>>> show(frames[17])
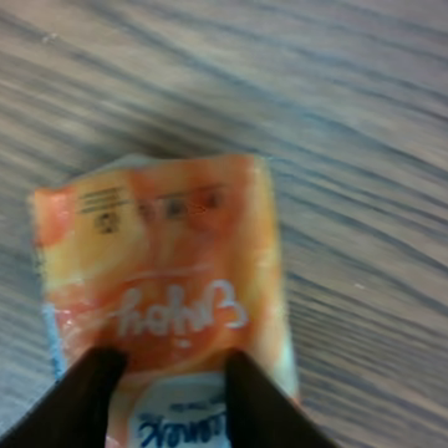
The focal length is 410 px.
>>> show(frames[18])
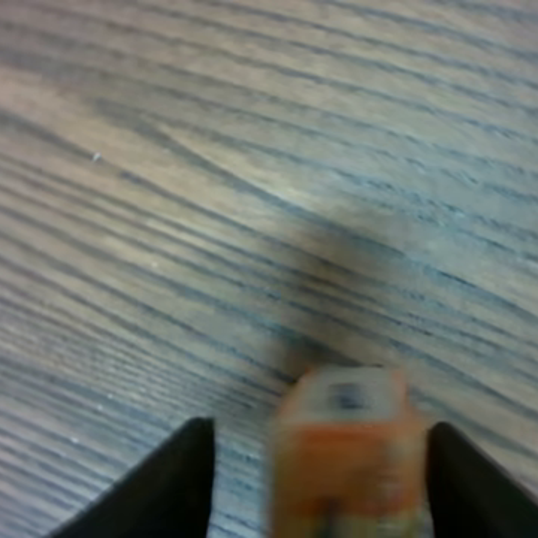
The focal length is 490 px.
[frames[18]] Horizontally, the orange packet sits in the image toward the right.
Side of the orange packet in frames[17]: left.
